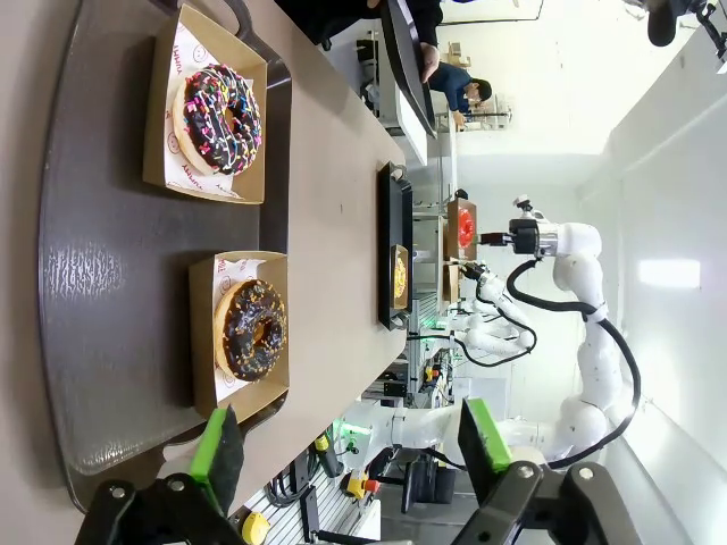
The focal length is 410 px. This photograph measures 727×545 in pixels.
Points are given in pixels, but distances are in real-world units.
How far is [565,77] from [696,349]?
3.640m

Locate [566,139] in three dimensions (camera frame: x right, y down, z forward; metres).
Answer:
(2.314, -1.584, 4.120)

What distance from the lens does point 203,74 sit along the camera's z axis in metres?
0.271

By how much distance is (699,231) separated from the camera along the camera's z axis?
2.124 metres

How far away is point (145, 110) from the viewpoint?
0.258 m

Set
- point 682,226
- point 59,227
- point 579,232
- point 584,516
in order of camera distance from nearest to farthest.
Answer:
1. point 584,516
2. point 59,227
3. point 579,232
4. point 682,226

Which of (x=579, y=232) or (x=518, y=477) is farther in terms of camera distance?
(x=579, y=232)

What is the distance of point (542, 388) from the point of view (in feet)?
13.411

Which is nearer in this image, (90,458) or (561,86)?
(90,458)

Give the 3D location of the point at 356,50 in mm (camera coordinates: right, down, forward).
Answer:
(-71, -2253, 3652)

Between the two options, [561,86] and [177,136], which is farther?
[561,86]

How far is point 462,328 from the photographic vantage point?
121.61 inches

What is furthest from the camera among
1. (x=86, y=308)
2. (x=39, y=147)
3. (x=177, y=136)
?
(x=177, y=136)

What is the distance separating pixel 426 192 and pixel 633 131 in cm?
225.5

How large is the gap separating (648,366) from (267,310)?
3483 millimetres

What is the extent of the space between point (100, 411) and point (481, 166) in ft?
15.556

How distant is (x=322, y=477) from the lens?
3.172 feet

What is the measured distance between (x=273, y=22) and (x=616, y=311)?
405.0 cm

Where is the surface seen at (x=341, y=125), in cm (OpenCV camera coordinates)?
(-3.7, -25.9, 66.6)

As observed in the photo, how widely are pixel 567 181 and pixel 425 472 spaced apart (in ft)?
11.402

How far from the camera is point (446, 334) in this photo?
9.827 ft

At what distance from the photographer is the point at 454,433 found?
1.016 metres

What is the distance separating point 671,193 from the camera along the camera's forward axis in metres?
2.491
